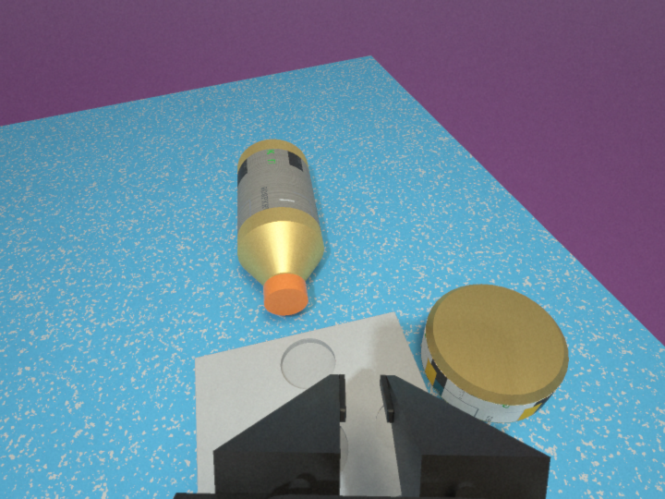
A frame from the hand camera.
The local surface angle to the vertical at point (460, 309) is 90 deg.
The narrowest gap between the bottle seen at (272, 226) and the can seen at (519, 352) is 80 millimetres.
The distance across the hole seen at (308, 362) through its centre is 37 millimetres.
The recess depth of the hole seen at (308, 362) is 6 millimetres.
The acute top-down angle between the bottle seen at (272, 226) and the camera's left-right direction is 81 deg.
